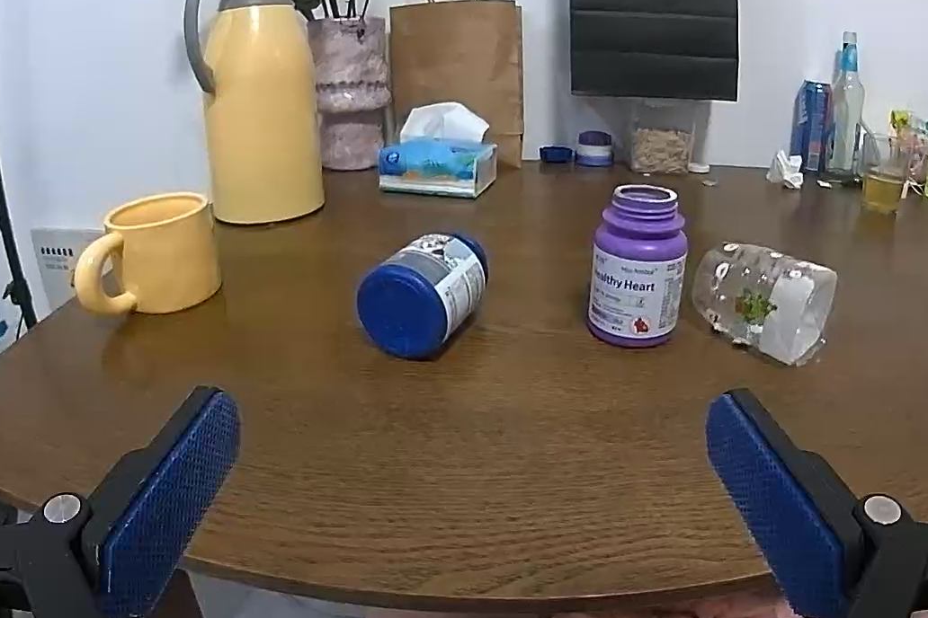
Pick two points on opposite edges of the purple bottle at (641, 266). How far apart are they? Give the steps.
Real size ≈ 6.2 cm
Edges: (592, 260), (685, 272)
Size in pixels = √((685 - 592)² + (272 - 260)²) = 94 px
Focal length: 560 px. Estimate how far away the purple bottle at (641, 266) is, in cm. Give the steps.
Depth = focal length × real size / size in pixels = 560 × 6.2 / 94 = 36.9 cm
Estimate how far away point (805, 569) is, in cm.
6.2
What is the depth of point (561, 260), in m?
0.509
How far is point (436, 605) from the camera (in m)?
0.185
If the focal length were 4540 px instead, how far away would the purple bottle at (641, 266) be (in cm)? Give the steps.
Depth = focal length × real size / size in pixels = 4540 × 6.2 / 94 = 299.4 cm
